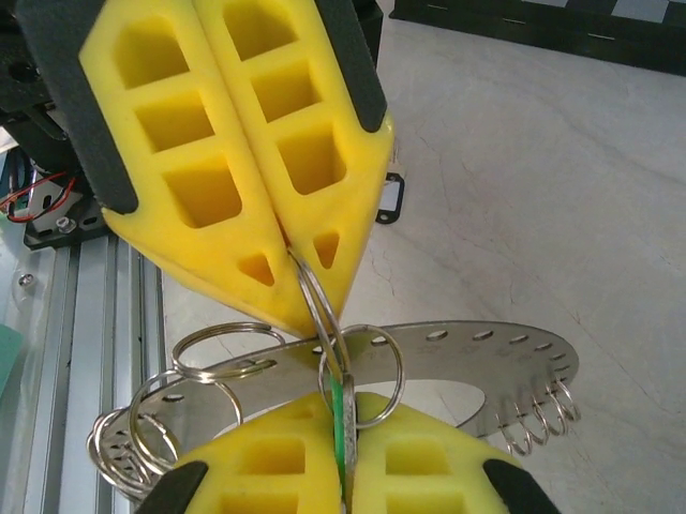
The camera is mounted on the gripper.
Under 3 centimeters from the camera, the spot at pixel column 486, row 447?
no
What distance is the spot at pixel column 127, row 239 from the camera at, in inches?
The range from the camera to the spot at pixel column 127, row 239 is 2.7 inches.
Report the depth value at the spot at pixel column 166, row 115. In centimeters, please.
From the viewpoint of this photo, the spot at pixel column 166, row 115 is 6.9 centimeters away.
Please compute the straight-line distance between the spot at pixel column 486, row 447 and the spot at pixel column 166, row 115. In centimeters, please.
The distance separating the spot at pixel column 486, row 447 and the spot at pixel column 166, row 115 is roughly 7.5 centimeters.
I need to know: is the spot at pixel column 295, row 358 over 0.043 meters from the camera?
yes
